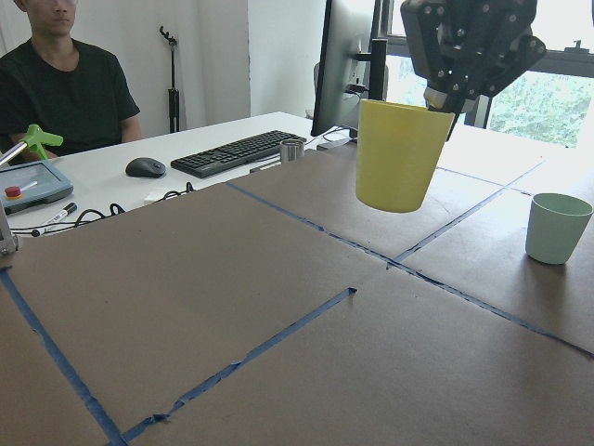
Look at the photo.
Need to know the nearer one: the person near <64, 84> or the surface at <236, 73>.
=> the person near <64, 84>
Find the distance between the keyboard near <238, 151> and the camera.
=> around 126.9 centimetres
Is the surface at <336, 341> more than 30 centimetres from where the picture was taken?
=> yes
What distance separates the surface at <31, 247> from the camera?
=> around 62.3 centimetres
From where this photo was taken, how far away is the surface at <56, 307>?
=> around 50.7 centimetres
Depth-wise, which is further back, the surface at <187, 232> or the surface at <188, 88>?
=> the surface at <188, 88>
